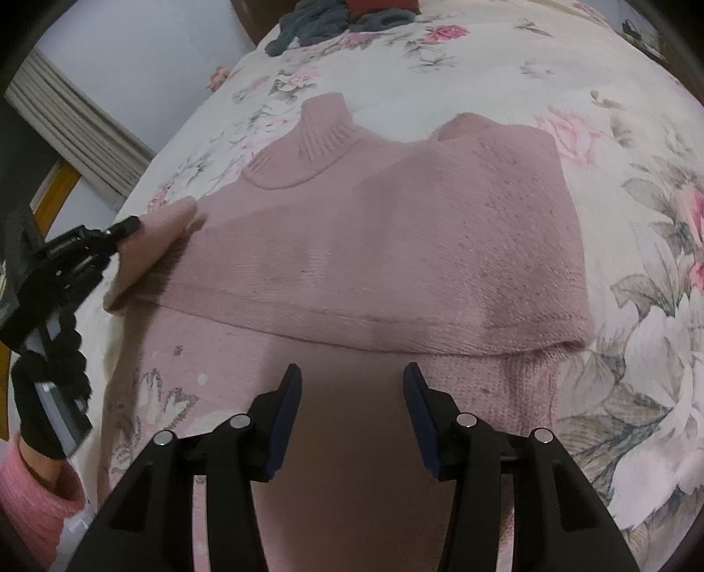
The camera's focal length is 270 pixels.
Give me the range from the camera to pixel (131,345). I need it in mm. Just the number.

262

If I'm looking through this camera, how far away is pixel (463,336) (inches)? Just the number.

5

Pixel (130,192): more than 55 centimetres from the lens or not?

Yes

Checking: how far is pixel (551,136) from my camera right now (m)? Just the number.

0.13

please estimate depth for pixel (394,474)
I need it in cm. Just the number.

11

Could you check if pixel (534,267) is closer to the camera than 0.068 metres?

No

